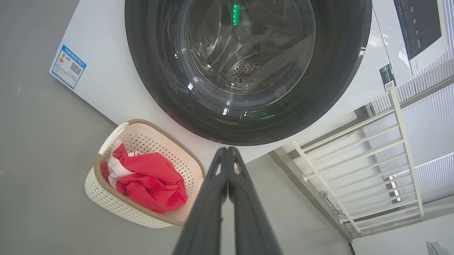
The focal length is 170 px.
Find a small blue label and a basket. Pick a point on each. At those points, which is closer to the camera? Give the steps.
Small blue label: at (68, 69), depth ≈ 46.3 cm
Basket: at (144, 138), depth ≈ 55.2 cm
Compare the depths: 46.3 < 55.2
Answer: small blue label
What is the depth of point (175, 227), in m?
0.59
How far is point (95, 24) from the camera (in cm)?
38.9
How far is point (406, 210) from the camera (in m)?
1.94
